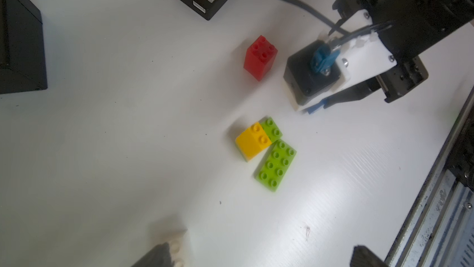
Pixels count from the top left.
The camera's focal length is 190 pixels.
Which direction in the image, down or up, should the yellow brick seen at (x=253, y=141) be moved toward the black box seen at (x=206, y=8)?
up

Is the yellow brick seen at (x=253, y=141) narrow enough to grasp if the fingers open to 2 centimeters? Answer yes or no.
no

